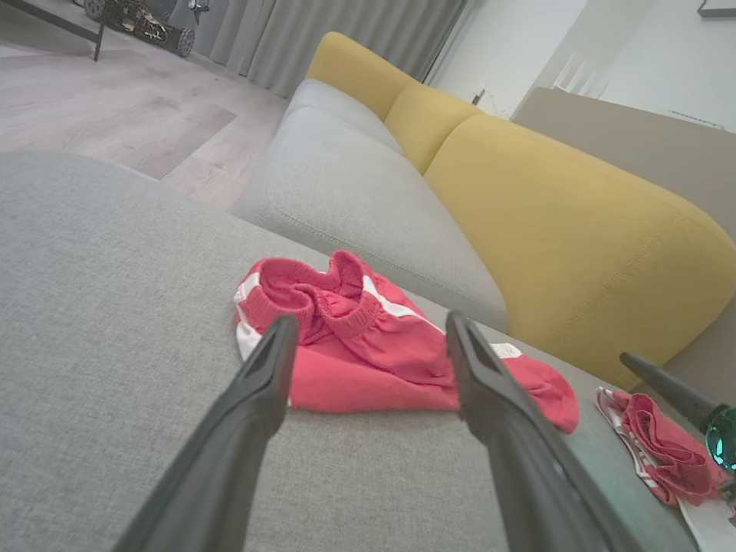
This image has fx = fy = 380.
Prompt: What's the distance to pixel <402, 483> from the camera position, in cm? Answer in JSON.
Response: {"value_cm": 22.6}

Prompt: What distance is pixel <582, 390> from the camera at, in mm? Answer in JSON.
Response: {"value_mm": 485}

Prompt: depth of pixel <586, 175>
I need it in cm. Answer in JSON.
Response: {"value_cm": 82.4}

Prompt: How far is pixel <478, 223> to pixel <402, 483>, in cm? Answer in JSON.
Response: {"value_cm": 95.6}

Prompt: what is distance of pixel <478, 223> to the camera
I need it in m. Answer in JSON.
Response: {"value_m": 1.090}

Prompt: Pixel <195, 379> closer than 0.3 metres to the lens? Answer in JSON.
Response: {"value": true}

